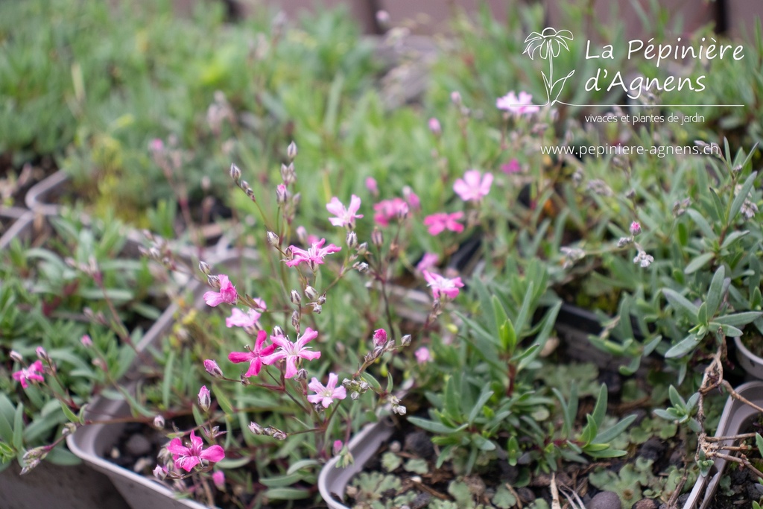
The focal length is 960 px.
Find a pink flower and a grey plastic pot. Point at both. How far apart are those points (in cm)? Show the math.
Pink flower: at (292, 351), depth ≈ 27.4 cm
Grey plastic pot: at (59, 188), depth ≈ 46.3 cm
Gap across the image ≈ 14.3 cm
Depth gap = 46.3 - 27.4 = 18.9 cm
Total distance = sqrt(gap across the image^2 + depth gap^2) = sqrt(14.3^2 + 18.9^2) = 23.7 cm
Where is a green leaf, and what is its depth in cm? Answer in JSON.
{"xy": [715, 293], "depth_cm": 29.3}
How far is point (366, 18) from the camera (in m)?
0.600
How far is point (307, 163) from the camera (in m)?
0.429
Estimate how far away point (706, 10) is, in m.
0.438
